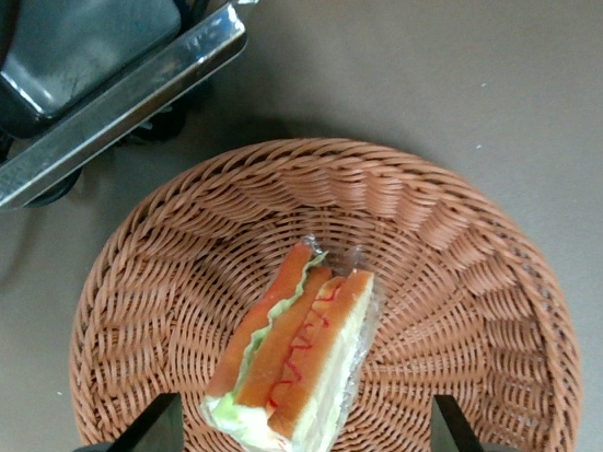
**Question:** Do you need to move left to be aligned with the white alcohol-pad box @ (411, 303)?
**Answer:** The camera can't see the white alcohol-pad box from here.

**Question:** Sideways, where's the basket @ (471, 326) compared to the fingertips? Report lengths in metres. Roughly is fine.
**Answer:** The lateral offset of the basket @ (471, 326) from the gripper fingertips is 0.09m to the right.

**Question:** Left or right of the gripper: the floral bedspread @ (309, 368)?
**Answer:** This image doesn't seem to have a floral bedspread in it.

